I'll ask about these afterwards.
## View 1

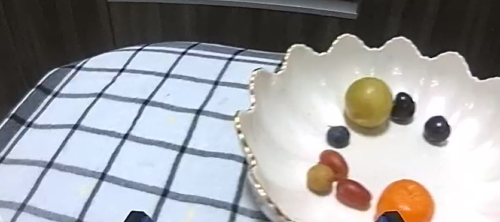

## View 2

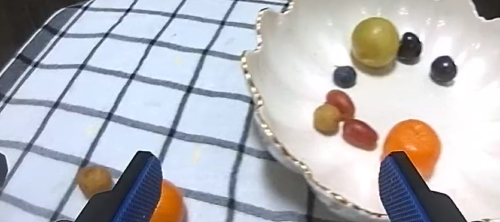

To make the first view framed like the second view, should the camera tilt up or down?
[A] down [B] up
A
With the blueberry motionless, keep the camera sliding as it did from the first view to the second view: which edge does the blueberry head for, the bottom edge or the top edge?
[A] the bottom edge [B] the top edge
B
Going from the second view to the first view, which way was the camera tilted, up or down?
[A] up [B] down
A
